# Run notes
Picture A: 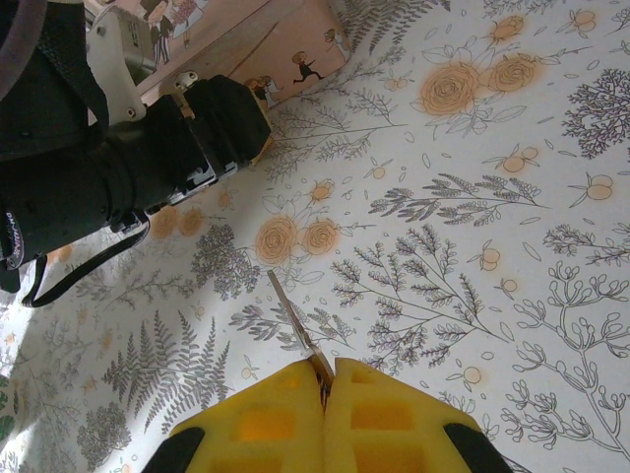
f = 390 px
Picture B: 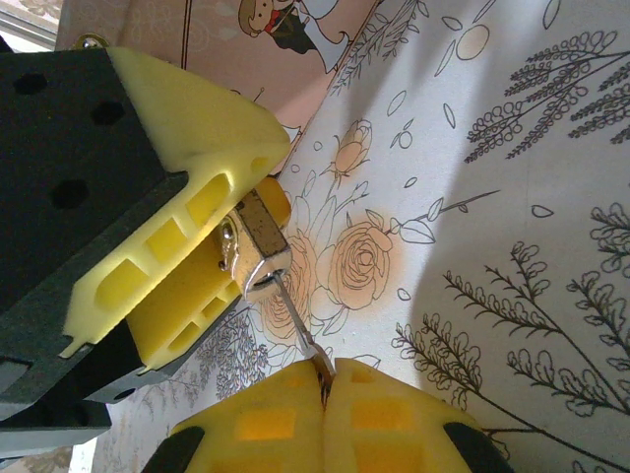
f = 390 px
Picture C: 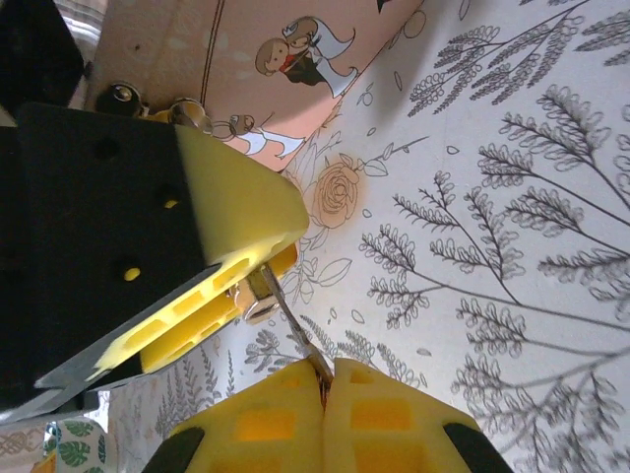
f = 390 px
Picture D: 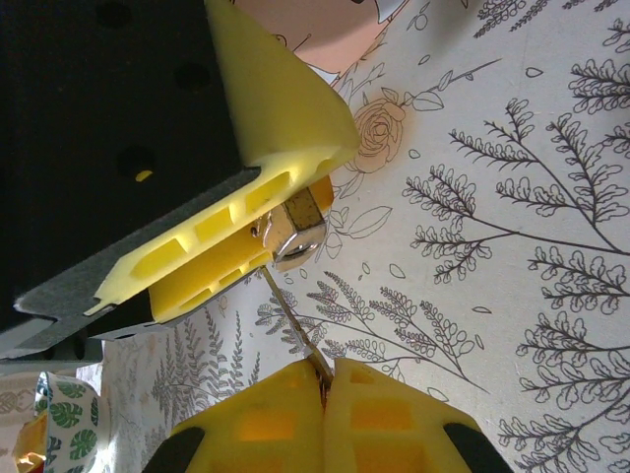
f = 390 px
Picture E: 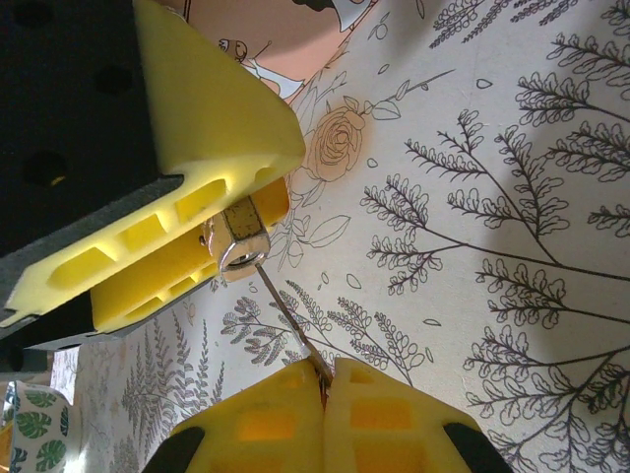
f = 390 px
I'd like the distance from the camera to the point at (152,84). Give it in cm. 6.2 cm
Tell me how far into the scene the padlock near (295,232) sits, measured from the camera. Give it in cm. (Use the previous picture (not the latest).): 8.2 cm
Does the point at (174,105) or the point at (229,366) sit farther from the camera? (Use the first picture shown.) the point at (229,366)
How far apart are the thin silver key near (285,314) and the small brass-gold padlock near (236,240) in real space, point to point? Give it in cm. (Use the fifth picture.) 6.3 cm
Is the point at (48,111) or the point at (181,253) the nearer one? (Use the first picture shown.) the point at (48,111)
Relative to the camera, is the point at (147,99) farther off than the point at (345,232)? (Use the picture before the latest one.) no
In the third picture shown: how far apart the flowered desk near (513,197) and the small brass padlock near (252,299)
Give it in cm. 7.3 cm
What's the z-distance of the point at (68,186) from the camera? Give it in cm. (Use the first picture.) 18.8 cm
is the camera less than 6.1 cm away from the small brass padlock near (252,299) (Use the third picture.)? no
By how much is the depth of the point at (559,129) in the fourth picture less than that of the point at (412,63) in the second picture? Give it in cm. 2.4 cm
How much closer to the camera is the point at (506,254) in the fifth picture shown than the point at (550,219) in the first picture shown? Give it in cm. 13.4 cm
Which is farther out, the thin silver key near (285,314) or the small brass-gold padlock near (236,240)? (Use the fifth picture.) the thin silver key
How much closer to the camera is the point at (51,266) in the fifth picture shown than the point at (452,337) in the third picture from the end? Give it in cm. 4.9 cm
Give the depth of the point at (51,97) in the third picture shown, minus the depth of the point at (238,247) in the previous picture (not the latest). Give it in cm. 3.3 cm
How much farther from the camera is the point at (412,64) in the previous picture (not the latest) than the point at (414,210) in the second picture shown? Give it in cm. 2.3 cm
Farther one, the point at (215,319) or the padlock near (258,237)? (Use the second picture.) the point at (215,319)
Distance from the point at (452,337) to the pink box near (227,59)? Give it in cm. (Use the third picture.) 10.7 cm
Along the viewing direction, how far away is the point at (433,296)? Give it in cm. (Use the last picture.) 9.8 cm
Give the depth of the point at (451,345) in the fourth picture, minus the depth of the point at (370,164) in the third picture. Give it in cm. -3.6 cm
